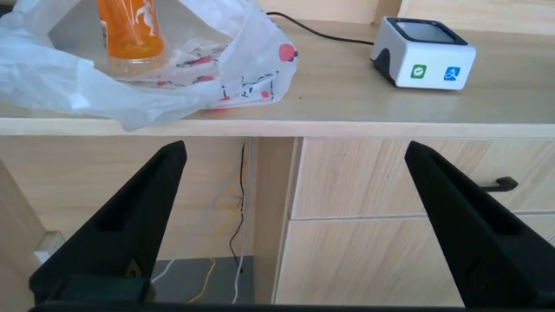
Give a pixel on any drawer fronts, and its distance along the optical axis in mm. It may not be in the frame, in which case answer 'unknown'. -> 391,251, 471mm
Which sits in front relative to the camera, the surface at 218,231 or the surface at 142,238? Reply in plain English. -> The nearer one is the surface at 142,238.
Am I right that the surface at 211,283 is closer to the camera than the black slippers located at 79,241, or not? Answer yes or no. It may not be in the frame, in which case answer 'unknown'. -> unknown
